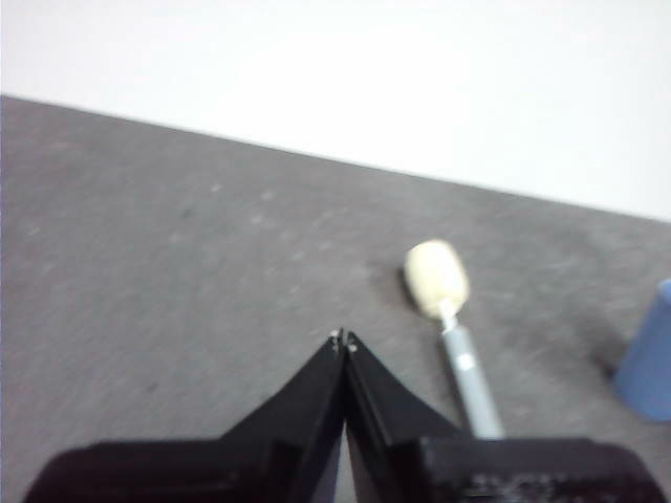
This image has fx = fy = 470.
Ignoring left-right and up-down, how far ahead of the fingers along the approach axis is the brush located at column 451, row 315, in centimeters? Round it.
About 27 centimeters.
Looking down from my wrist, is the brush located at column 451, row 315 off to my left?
no
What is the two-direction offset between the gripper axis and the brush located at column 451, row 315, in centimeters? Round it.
Right: 10 centimeters, then down: 13 centimeters.
